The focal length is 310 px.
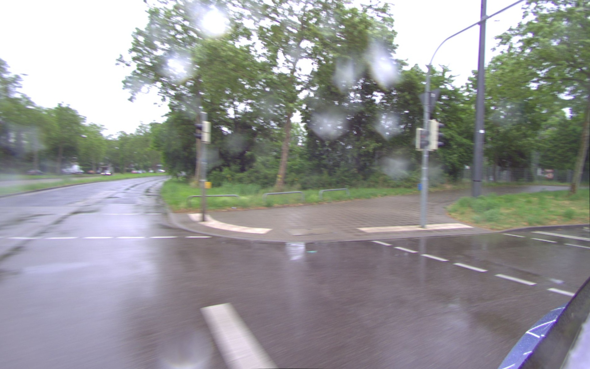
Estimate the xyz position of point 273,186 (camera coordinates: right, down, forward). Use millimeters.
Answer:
(-1062, 311, 18224)

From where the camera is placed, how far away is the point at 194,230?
8.02 metres

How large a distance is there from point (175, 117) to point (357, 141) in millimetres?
16925

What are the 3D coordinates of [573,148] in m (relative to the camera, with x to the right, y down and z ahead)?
(29.72, -3.31, 32.13)

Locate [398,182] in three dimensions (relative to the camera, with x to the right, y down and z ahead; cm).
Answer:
(705, 7, 2013)

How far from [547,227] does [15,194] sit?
76.4 ft

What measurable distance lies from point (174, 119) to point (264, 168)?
11430mm

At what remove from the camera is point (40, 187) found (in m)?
19.7

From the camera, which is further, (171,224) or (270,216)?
(270,216)

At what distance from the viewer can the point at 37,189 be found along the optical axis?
19.0 meters

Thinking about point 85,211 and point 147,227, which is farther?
point 85,211

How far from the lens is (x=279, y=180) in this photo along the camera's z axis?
58.1ft

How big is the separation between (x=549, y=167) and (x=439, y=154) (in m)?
14.8

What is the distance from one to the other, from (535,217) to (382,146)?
1480 cm

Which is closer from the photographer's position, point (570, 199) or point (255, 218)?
point (255, 218)

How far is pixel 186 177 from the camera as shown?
34304mm

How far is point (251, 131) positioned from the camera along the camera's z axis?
2951 cm

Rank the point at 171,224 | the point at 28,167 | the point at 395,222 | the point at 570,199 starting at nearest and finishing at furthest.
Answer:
1. the point at 171,224
2. the point at 395,222
3. the point at 570,199
4. the point at 28,167

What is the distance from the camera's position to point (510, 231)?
896 centimetres

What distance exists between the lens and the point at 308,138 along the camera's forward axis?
24.7 metres

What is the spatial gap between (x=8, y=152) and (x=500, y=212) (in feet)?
289

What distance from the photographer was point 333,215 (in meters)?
10.6

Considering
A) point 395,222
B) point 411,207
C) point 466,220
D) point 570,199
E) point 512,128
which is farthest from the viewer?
point 512,128
